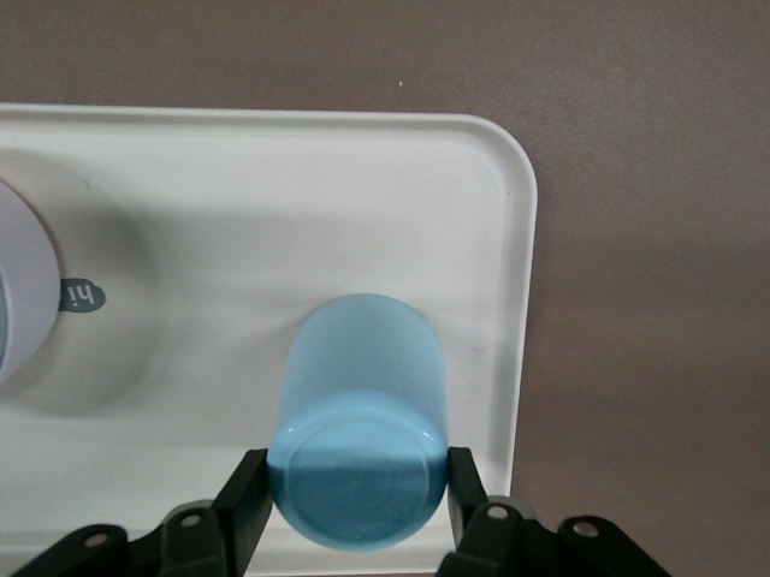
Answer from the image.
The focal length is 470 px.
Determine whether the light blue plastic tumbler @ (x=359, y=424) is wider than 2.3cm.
Yes.
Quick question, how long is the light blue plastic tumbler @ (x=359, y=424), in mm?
100mm.
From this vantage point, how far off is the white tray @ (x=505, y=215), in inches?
7.9in.
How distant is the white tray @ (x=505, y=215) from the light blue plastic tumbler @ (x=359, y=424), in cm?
11.4cm.
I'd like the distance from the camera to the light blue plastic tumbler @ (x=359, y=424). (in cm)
13.7cm.
